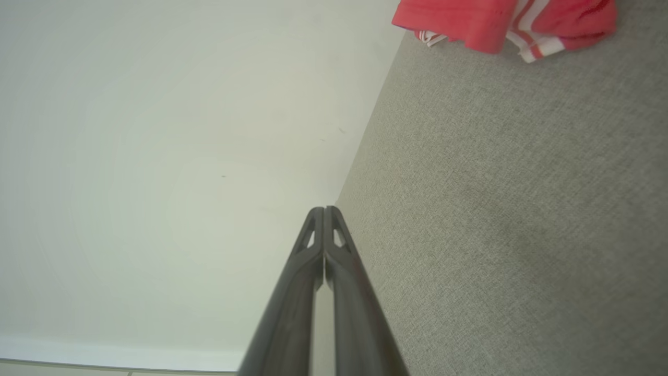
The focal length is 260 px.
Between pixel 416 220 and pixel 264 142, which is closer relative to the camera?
pixel 416 220

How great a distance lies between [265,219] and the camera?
690mm

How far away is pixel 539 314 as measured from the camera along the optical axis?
0.13 m

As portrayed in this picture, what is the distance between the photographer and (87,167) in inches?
20.50

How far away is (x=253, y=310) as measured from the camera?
0.86 m

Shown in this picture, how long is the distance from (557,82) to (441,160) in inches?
3.87

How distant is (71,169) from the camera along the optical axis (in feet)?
1.69

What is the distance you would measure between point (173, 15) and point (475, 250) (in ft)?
1.95

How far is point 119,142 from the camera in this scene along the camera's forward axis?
518mm

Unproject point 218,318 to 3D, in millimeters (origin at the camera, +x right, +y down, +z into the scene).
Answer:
(-387, 378, 862)

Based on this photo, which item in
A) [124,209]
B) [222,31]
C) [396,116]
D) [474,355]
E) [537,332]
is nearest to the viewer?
[537,332]

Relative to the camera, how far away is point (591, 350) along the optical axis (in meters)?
0.11

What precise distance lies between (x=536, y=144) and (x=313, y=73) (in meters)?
0.47

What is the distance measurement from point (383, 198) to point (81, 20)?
0.56m

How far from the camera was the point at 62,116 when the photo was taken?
46.1cm

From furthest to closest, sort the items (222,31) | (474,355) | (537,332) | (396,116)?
(222,31) > (396,116) > (474,355) > (537,332)

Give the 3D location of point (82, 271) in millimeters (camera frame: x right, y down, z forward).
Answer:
(-647, 169, 638)

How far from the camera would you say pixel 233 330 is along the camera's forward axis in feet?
2.95

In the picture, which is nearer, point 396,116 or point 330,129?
point 396,116

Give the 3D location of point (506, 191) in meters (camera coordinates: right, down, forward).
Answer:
(0.112, -0.010, 0.163)

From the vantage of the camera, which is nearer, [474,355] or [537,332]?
[537,332]

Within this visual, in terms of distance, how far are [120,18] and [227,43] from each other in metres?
0.17

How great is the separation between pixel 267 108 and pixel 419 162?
39.8 cm
